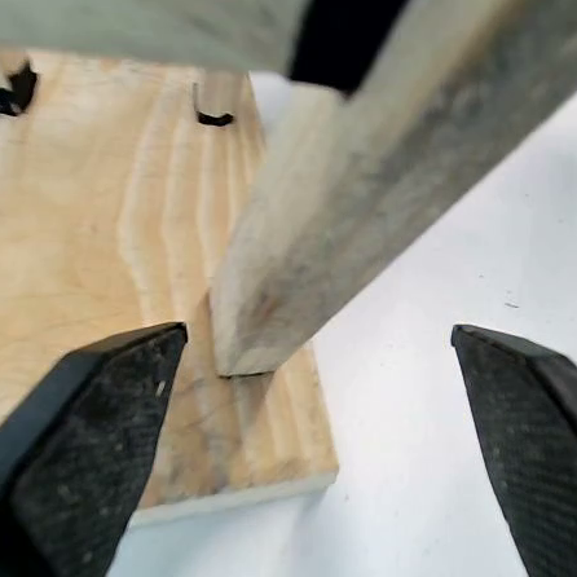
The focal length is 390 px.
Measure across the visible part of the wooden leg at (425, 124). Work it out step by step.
Real size ≈ 2.3 cm
Endpoints: (372, 67), (477, 180)
Apparent size = √((477 − 372)² + (180 − 67)²) = 154 px
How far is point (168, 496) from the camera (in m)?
0.11
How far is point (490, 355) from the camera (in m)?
0.08
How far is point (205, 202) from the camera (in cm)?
17.1
